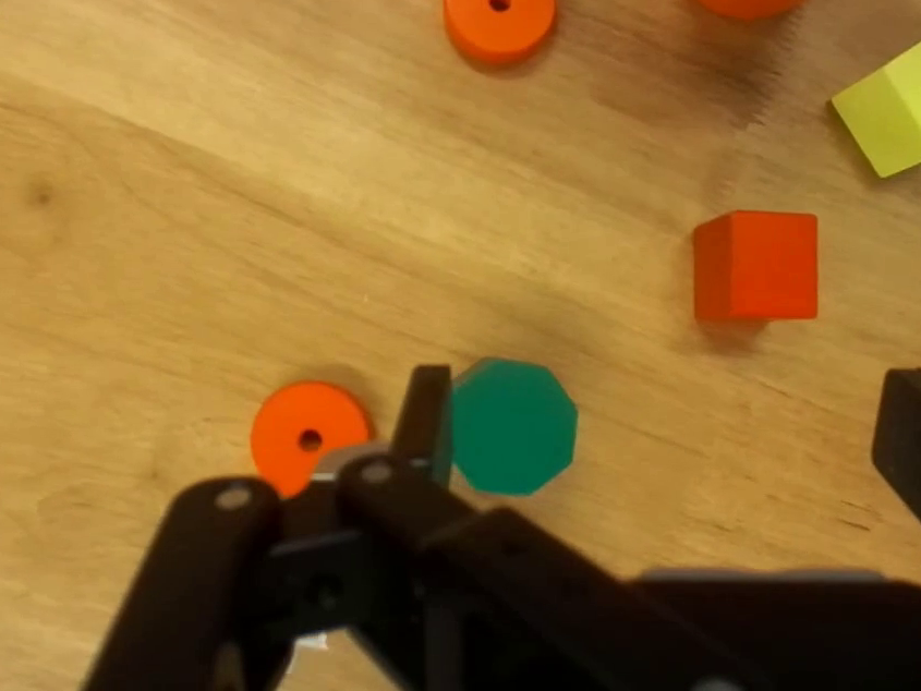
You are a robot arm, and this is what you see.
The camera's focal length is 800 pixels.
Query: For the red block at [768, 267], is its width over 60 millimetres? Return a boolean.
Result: false
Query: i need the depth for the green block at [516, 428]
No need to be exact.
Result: 22 centimetres
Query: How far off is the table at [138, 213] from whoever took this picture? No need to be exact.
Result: 25 centimetres
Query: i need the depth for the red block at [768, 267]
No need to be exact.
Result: 24 centimetres
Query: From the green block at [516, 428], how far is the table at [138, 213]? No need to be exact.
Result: 14 centimetres
